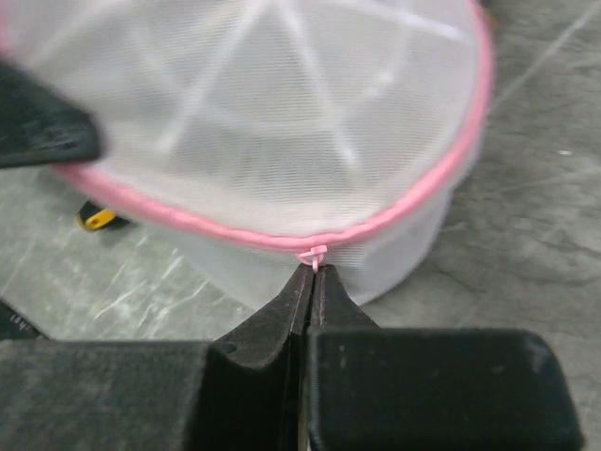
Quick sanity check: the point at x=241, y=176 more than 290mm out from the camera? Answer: no
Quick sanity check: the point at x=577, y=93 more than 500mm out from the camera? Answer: no
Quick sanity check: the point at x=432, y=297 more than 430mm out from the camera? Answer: no
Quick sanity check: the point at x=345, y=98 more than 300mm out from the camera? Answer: no
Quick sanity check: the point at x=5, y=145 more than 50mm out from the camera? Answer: yes
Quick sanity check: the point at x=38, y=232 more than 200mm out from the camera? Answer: yes
